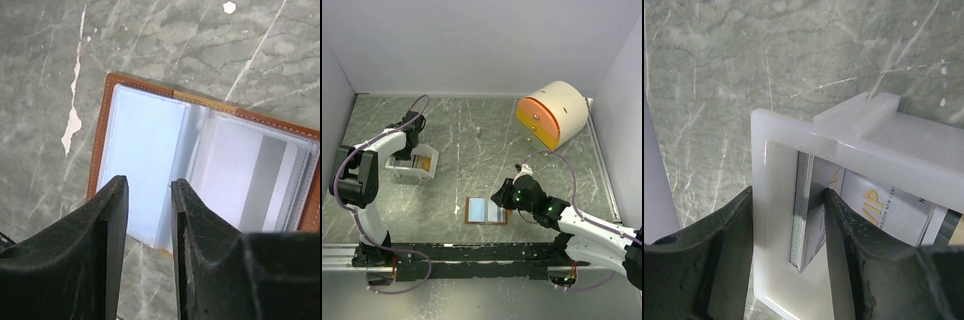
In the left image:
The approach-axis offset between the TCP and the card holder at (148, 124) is 7.0 cm.
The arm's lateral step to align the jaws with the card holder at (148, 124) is 0.6 cm left.
